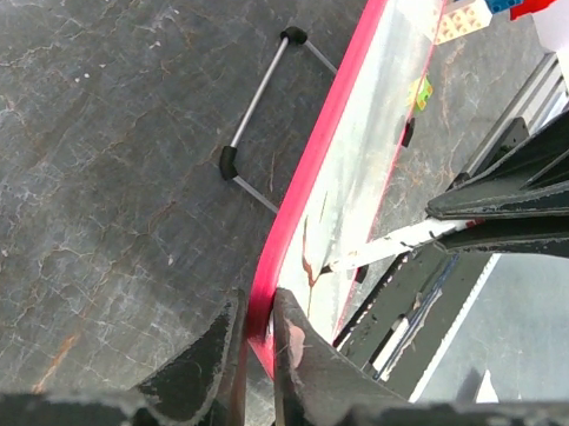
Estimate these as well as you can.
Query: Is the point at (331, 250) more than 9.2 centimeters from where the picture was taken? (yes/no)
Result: Yes.
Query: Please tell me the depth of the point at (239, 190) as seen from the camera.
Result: Around 39.6 centimeters.
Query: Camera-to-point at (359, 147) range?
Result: Around 20.8 centimeters.
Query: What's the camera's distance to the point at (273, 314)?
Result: Around 12.7 centimeters.
